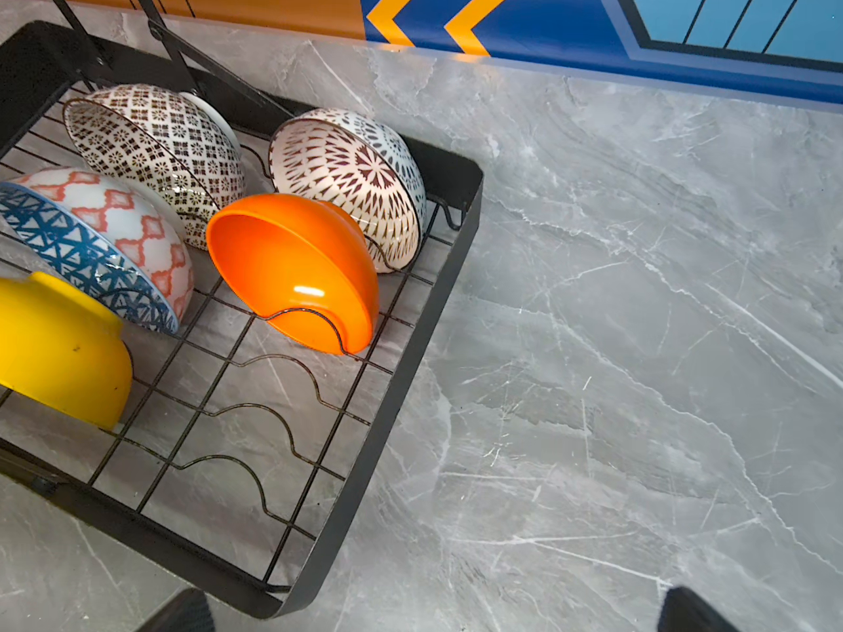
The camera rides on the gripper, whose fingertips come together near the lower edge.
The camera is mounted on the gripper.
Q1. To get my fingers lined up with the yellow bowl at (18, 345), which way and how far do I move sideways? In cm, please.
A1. Just about 22.2cm to the left.

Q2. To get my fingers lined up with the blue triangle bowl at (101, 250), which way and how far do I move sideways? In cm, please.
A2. Just about 19.5cm to the left.

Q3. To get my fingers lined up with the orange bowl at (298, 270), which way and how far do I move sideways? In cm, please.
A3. Just about 10.0cm to the left.

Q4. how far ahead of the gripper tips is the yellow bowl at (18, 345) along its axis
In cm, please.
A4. I'd say 14.3cm.

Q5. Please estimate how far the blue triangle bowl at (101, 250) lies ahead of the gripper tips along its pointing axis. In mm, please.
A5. Approx. 184mm.

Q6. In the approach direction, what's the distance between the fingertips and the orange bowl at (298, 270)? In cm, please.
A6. The orange bowl at (298, 270) is 22.8cm ahead.

